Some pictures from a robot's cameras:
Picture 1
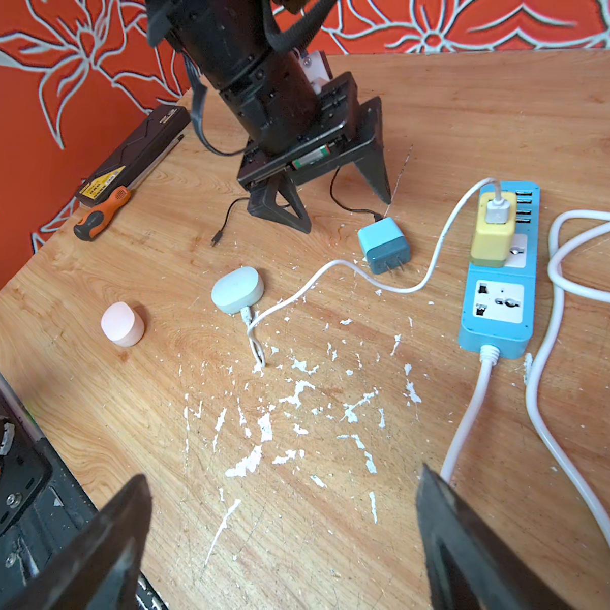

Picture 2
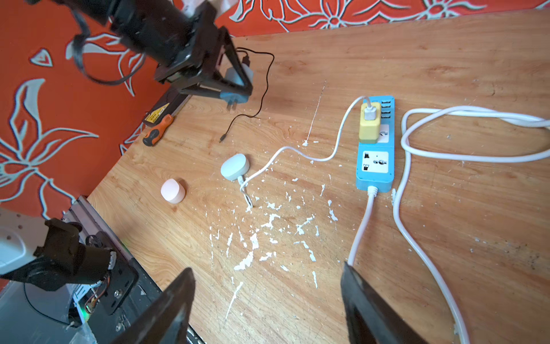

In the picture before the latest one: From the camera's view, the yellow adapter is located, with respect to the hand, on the right.
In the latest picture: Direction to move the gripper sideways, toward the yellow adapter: right.
